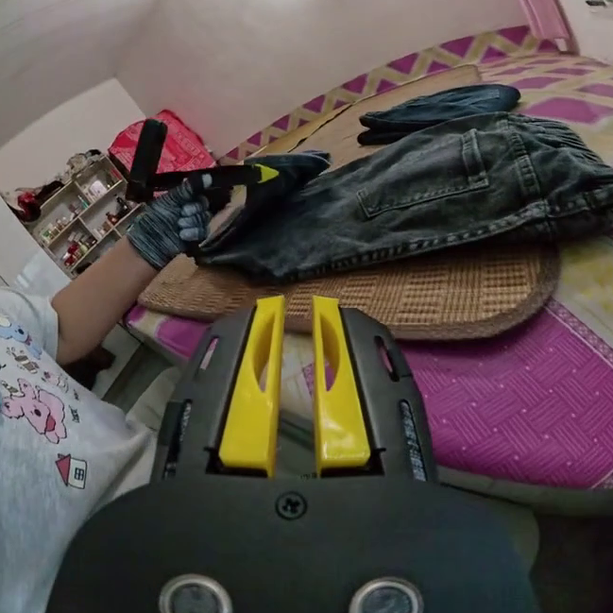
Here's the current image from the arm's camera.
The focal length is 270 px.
The distance from the camera to the spot at [118, 365] is 7.8 ft.
The distance from the camera to the spot at [127, 156] is 7.4 ft.
The distance from the camera to the spot at [299, 113] is 6.6 ft.
The distance from the camera to the spot at [121, 356] is 7.9 ft.
The distance from the camera to the spot at [196, 156] is 8.9 ft.
The distance from the camera to the spot at [108, 158] is 7.4 ft.
